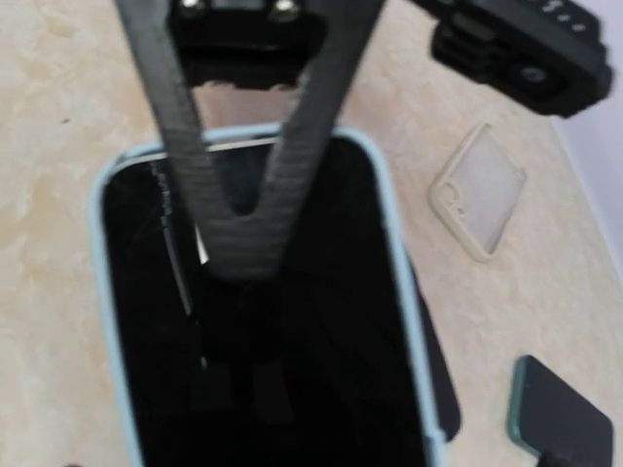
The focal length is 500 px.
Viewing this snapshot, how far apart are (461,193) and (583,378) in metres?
0.204

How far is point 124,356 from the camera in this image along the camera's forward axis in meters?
0.111

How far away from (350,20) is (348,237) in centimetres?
5.1

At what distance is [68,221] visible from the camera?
229 mm

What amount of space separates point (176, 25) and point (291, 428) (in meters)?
0.100

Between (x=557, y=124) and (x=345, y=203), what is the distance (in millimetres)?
583

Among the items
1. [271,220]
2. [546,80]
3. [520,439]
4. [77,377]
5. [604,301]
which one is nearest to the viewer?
[271,220]

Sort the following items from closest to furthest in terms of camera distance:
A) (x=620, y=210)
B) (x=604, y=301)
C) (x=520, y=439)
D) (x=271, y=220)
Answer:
(x=271, y=220)
(x=520, y=439)
(x=604, y=301)
(x=620, y=210)

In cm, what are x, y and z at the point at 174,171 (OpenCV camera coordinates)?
(-3.0, -1.4, 11.0)

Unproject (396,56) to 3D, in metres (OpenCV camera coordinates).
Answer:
(0.084, -0.165, 0.444)

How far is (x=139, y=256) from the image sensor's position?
0.115 m

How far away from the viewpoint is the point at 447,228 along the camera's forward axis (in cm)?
37.9

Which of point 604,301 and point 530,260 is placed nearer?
point 530,260

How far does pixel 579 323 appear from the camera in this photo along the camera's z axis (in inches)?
17.13

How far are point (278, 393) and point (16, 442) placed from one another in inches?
5.42

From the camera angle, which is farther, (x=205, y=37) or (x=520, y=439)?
(x=520, y=439)

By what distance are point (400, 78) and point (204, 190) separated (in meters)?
0.364

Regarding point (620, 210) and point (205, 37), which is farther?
point (620, 210)

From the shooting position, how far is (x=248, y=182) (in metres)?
0.120

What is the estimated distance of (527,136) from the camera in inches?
20.75

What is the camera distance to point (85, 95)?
0.260 m

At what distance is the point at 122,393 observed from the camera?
0.362 feet

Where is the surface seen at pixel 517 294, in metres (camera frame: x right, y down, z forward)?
(0.176, 0.051, 0.396)
